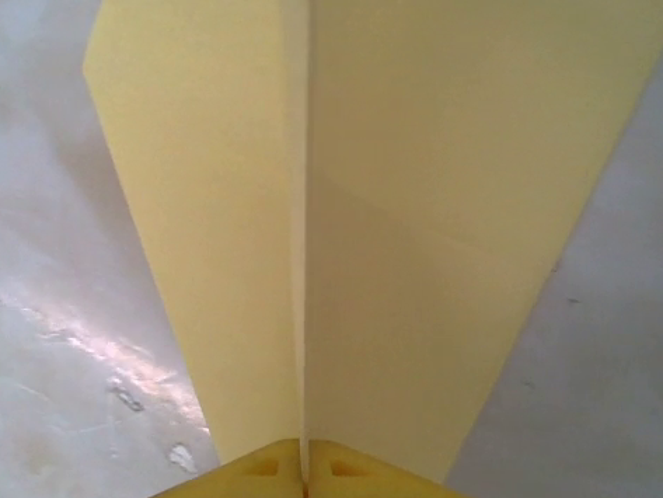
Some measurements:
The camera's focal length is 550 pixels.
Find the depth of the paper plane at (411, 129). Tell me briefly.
Around 102 mm.
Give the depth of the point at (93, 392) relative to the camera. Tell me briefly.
It's about 110 mm away.
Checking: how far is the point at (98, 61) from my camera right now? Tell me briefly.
Close to 107 mm.
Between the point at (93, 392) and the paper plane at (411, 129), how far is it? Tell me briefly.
I get 82 mm.
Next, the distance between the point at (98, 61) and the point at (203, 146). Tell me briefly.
About 28 mm, straight-line.
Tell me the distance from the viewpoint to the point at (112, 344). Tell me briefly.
The camera is 109 mm from the point at (112, 344).
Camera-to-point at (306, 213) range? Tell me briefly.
It's about 103 mm away.
